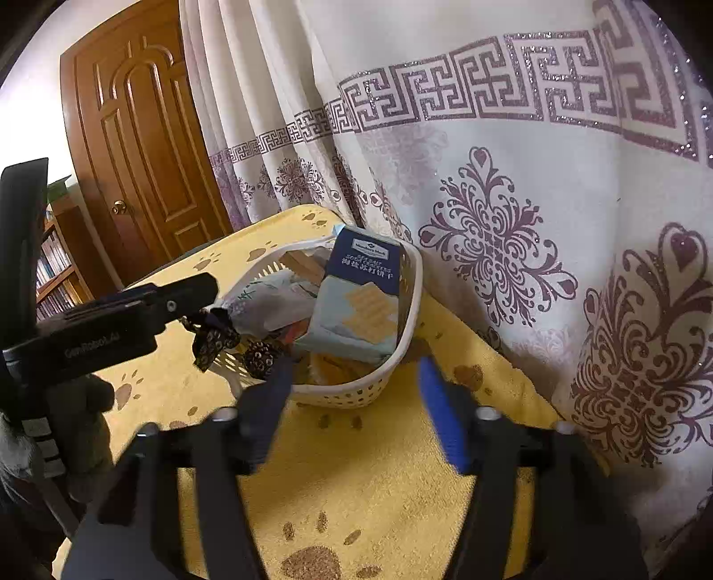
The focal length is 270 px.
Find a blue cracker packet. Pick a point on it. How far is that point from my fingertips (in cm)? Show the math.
Where the fingertips would meet: pixel (356, 367), depth ≈ 12.9 cm
Blue cracker packet: pixel (352, 323), depth ≈ 16.1 cm
Forward = object depth - fingertip depth = 16.1 - 12.9 = 3.2 cm
Right of the fingertips ≈ -0.2 cm
Down from the fingertips ≈ -1.8 cm
Straight-line distance = sqrt(forward^2 + right^2 + down^2) = sqrt(3.2^2 + (-0.2)^2 + (-1.8)^2) = 3.7 cm
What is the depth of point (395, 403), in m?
0.189
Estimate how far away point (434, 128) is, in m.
0.170
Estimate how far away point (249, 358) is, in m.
0.169
